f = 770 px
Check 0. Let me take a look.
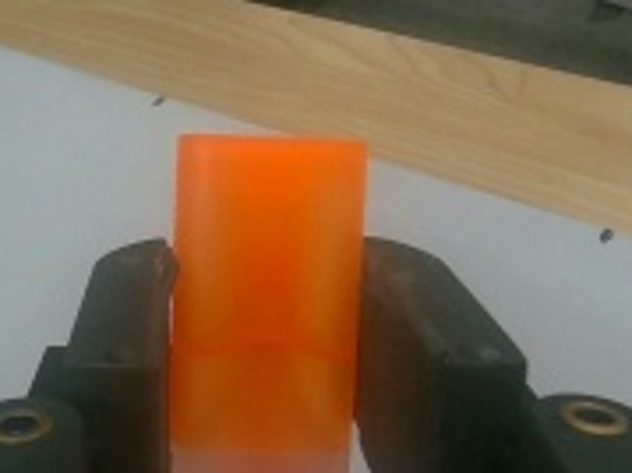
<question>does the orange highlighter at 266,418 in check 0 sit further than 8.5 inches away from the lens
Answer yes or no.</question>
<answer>no</answer>
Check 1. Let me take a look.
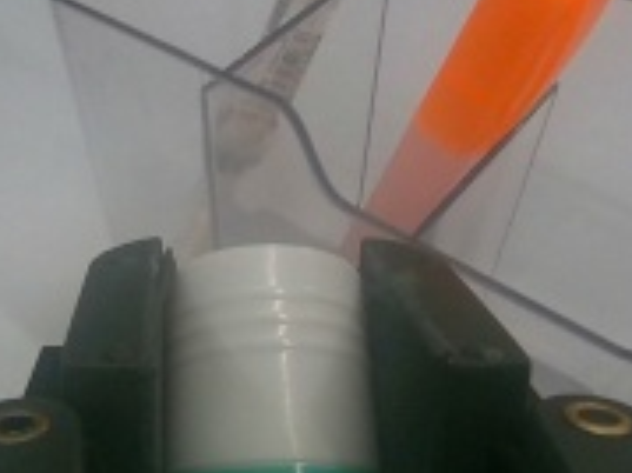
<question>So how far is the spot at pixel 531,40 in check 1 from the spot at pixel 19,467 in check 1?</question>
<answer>roughly 4.3 inches</answer>
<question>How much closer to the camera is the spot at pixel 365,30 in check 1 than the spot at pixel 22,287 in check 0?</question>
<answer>4.7 inches</answer>
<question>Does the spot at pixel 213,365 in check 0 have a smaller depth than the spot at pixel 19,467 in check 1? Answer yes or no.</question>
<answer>no</answer>
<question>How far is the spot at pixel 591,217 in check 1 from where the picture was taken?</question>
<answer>roughly 10.1 inches</answer>
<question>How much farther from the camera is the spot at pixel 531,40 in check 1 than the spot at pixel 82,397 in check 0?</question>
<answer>2.5 inches</answer>
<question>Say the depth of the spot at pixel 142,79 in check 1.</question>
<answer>roughly 5.6 inches</answer>
